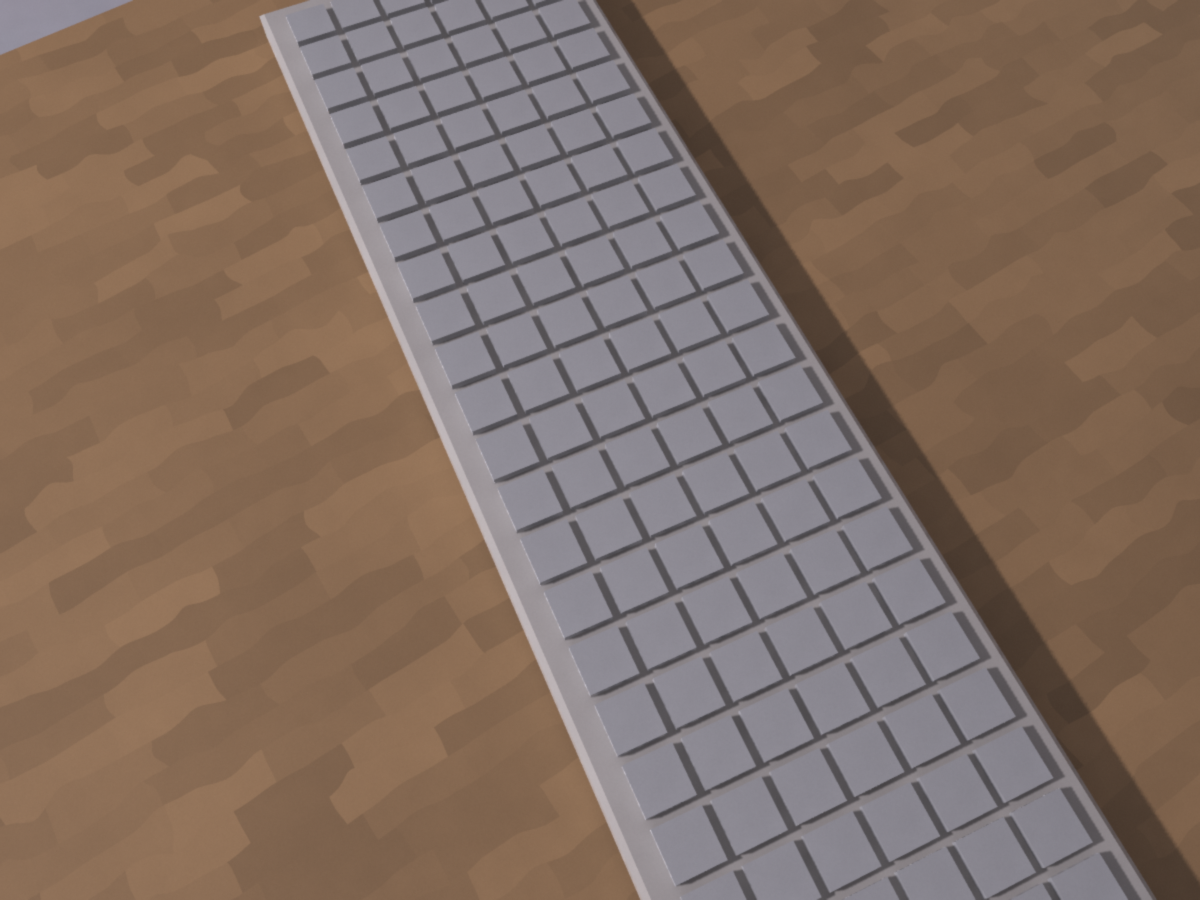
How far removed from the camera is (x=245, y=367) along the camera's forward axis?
14.84 inches

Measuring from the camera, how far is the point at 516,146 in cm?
39.9

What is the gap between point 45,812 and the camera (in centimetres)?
31.2

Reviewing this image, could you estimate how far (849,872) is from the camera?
291 mm

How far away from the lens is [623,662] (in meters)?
0.32

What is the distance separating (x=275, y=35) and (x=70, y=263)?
0.12m

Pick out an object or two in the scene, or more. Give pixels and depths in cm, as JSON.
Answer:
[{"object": "keyboard", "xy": [677, 480], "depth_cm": 34.1}]

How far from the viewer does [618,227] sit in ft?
1.27

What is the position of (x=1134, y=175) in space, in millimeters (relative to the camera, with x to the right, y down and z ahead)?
(211, -108, 417)

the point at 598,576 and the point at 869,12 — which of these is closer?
the point at 598,576

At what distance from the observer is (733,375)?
0.36 m

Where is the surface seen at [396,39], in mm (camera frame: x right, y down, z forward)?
(-82, -166, 426)

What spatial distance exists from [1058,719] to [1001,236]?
183mm

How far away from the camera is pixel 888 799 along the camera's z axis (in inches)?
11.78

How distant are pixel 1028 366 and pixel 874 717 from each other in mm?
147

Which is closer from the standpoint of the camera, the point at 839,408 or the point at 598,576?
the point at 598,576

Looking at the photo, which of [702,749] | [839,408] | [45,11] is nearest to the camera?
[702,749]

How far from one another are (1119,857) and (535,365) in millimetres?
229
